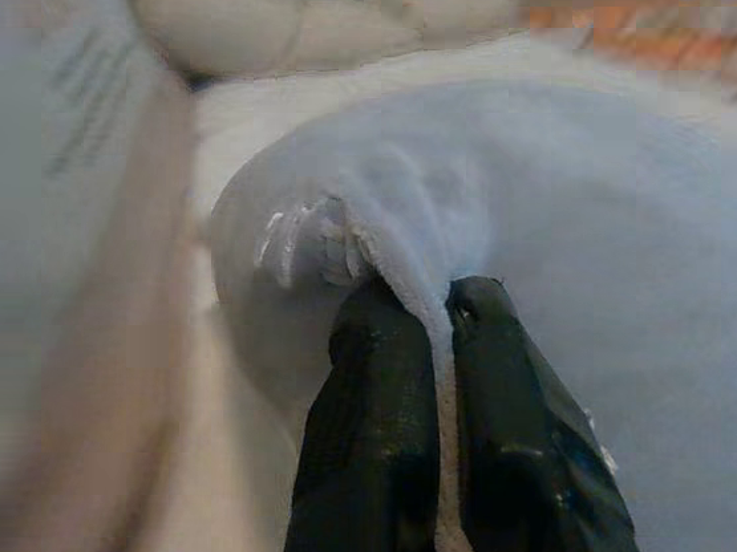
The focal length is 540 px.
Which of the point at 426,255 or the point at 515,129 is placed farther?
the point at 515,129

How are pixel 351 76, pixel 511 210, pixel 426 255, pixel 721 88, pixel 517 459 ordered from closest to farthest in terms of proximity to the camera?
pixel 517 459 < pixel 426 255 < pixel 511 210 < pixel 721 88 < pixel 351 76

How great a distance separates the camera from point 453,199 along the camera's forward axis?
0.103m

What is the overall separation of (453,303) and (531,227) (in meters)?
0.040

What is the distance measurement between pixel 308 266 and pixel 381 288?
2.1 centimetres

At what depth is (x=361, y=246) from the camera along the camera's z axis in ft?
0.268

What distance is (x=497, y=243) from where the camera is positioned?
0.349 feet

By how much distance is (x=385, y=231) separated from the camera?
0.259ft

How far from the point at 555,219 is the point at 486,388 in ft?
0.184

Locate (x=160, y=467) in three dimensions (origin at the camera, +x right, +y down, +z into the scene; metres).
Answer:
(-0.123, 0.114, 0.329)

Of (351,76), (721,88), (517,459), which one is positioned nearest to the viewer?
(517,459)

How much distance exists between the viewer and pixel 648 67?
875 mm

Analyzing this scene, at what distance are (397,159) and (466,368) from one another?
1.82 inches

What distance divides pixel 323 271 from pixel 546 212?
4.8 cm

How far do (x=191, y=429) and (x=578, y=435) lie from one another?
32.5 centimetres

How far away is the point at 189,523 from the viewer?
0.973 ft

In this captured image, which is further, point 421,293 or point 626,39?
point 626,39

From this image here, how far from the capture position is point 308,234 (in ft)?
0.308

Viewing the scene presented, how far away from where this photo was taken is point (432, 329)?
7.3 centimetres

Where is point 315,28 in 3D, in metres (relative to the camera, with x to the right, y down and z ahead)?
(-0.093, -0.434, 0.949)

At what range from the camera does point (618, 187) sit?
0.111 meters

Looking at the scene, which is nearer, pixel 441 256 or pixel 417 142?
pixel 441 256

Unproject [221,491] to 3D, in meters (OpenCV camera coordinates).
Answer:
(-0.082, 0.121, 0.309)
